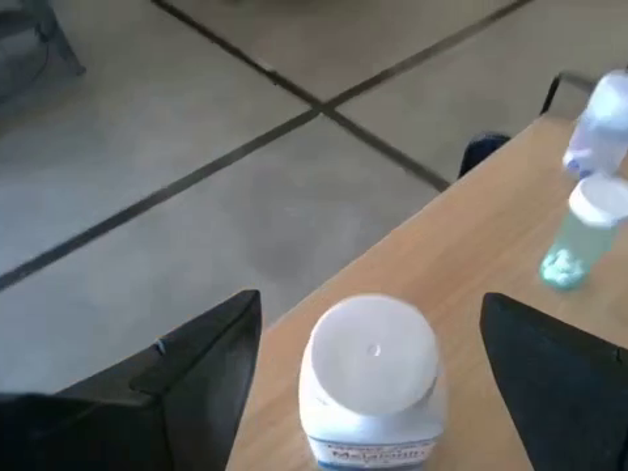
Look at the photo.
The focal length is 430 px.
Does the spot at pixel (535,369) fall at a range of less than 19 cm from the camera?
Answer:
yep
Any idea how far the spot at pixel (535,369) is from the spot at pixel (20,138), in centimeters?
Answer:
around 247.8 cm
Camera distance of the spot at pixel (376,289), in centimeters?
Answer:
around 23.3 cm
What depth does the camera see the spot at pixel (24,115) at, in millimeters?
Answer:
around 2184 mm
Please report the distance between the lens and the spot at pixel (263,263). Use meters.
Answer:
around 1.436 m
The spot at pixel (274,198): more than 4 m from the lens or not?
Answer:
nope
